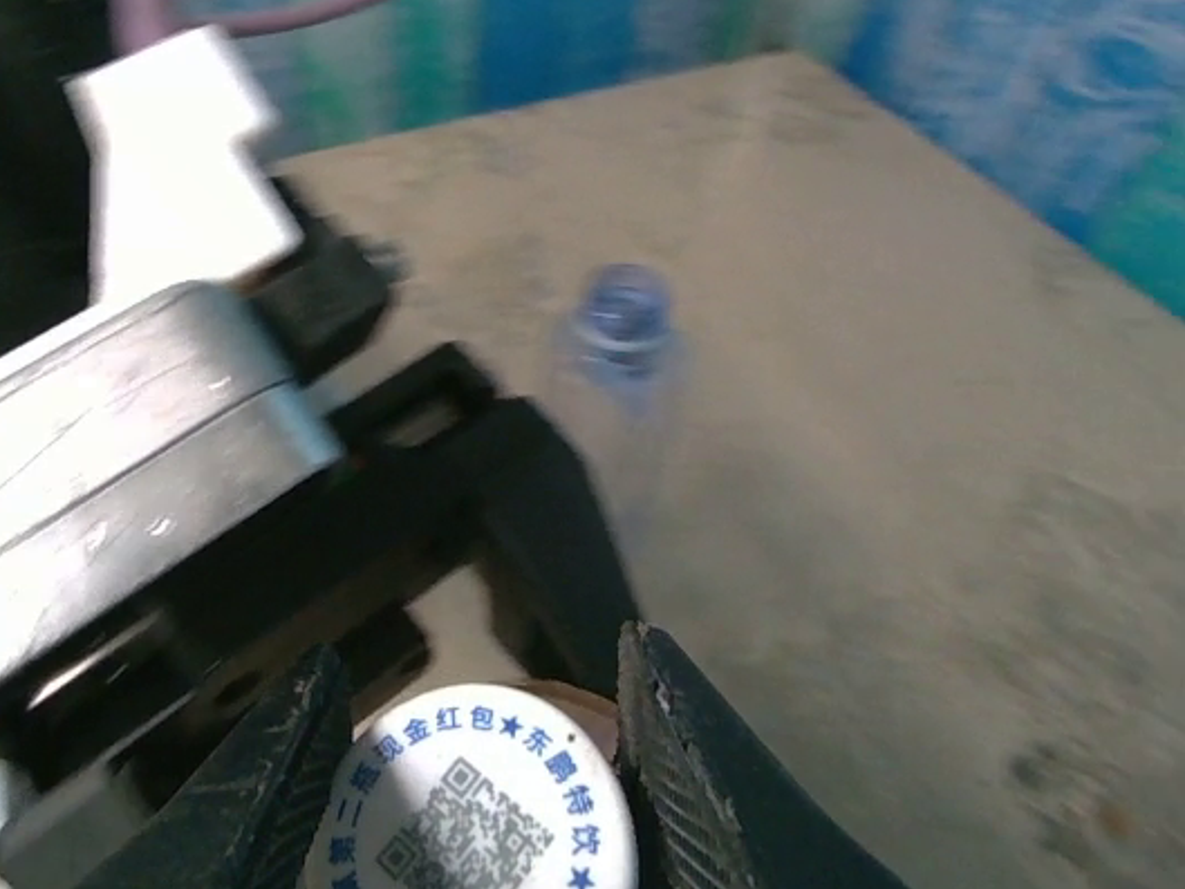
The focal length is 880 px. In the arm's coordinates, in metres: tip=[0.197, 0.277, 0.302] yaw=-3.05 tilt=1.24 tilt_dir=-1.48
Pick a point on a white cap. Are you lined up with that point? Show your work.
White cap: at (473, 818)
Going straight down, the gripper lands: below the picture
Gap right in the picture ≈ -0.001 m
Gap up in the picture ≈ -0.021 m (measured in the arm's xy plane; from this camera angle, the point appears above the landing spot)
Picture right, in the arm's axes = (cos(yaw), sin(yaw)) = (cos(-3.05), sin(-3.05)) = (-0.996, -0.091)
Picture up, in the arm's axes = (-sin(yaw), cos(yaw)) = (0.091, -0.996)
Move = gap right × picture right + gap up × picture up = -0.001 × (-0.996, -0.091) + (-0.021) × (0.091, -0.996) = (-0.001, 0.021) m
New position = tip + move = (0.197, 0.277) + (-0.001, 0.021) = (0.196, 0.298) m
Length of the move = √((-0.001)² + 0.021²) = 0.021 m
Lined up (within 0.02 m)? 0.021 ≥ 0.02, so no
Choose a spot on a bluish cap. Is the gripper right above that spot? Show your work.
Bluish cap: at (619, 298)
Going straight down, the gripper lands: below the picture
Gap right in the picture ≈ 0.050 m
Gap up in the picture ≈ 0.202 m
Picture right, in the arm's axes = (cos(yaw), sin(yaw)) = (cos(-3.05), sin(-3.05)) = (-0.996, -0.091)
Picture up, in the arm's axes = (-sin(yaw), cos(yaw)) = (0.091, -0.996)
Move = gap right × picture right + gap up × picture up = 0.050 × (-0.996, -0.091) + 0.202 × (0.091, -0.996) = (-0.031, -0.206) m
New position = tip + move = (0.197, 0.277) + (-0.031, -0.206) = (0.166, 0.071) m
Length of the move = √((-0.031)² + (-0.206)²) = 0.208 m
Lined up (within 0.02 m)? 0.208 ≥ 0.02, so no
